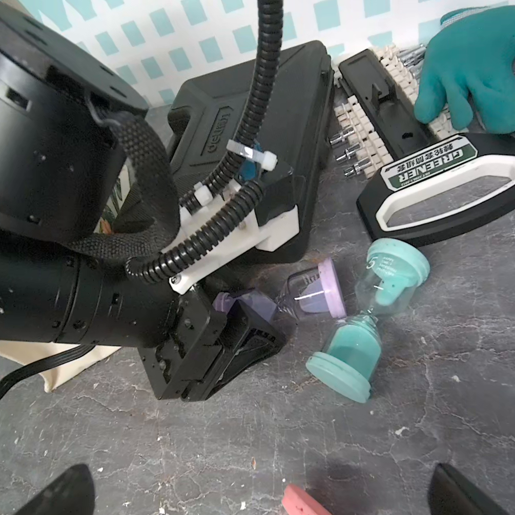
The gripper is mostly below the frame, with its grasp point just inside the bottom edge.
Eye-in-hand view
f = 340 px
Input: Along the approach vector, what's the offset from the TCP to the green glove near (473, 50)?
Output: 0.320 m
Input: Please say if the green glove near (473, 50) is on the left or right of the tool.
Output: Right
